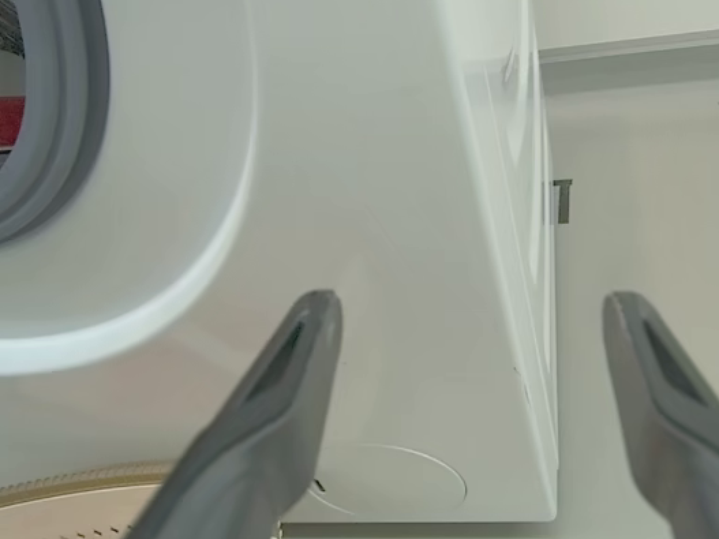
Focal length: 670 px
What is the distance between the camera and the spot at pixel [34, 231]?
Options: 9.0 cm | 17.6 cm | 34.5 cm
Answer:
34.5 cm
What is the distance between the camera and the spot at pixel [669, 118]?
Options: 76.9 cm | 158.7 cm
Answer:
76.9 cm
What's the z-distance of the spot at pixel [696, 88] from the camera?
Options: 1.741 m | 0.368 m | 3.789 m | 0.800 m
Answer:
0.800 m
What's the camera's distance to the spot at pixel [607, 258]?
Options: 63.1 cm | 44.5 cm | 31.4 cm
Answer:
63.1 cm
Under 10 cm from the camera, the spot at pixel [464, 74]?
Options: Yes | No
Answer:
No
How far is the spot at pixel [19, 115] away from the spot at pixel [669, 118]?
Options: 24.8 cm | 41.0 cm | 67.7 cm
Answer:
67.7 cm
